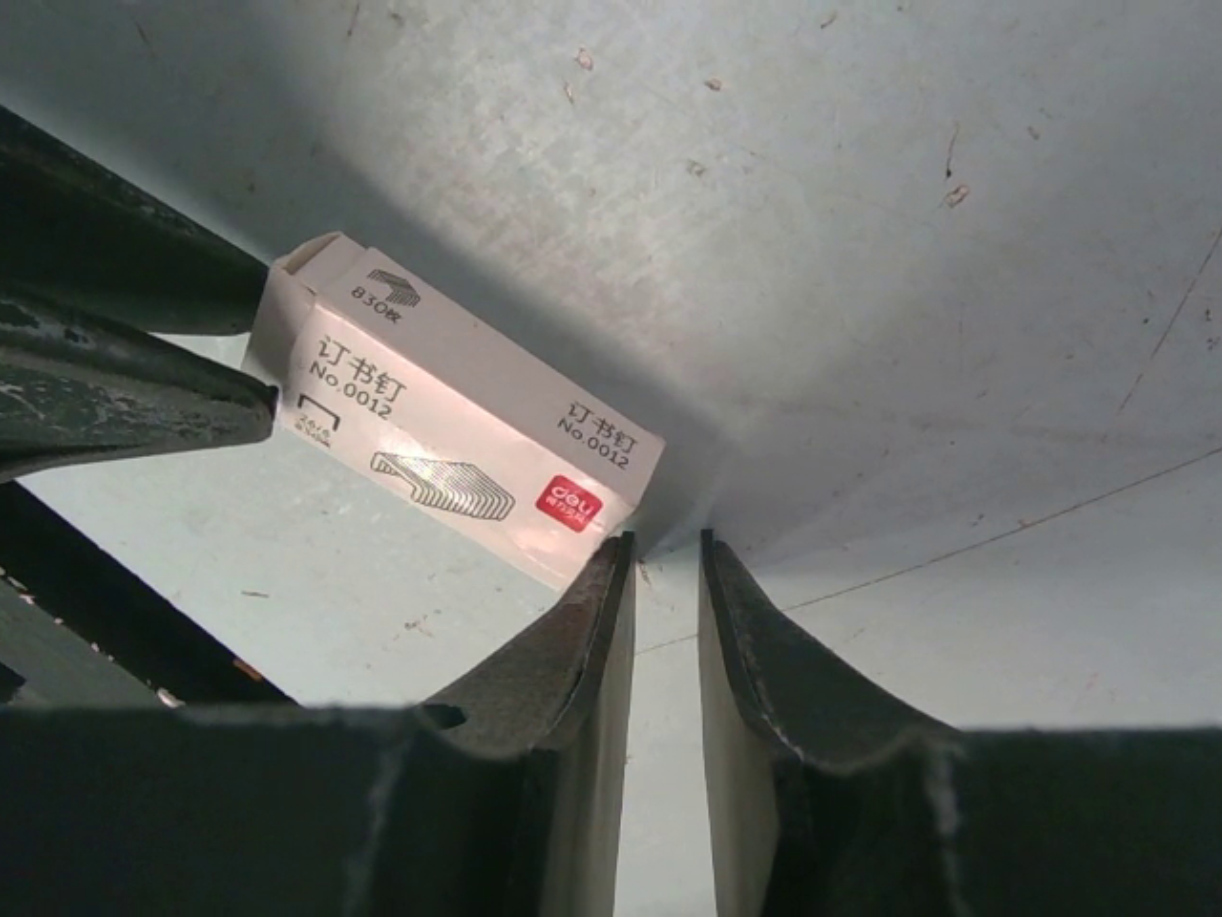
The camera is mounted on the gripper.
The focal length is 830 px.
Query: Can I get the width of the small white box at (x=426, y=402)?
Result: 1.2in
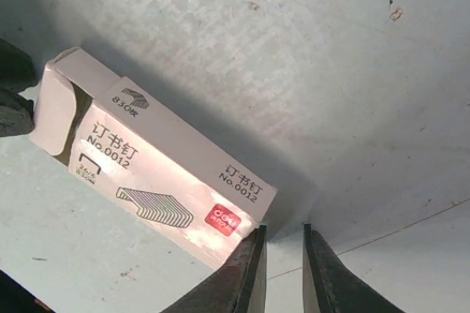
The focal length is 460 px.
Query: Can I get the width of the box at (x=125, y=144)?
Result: 1.2in
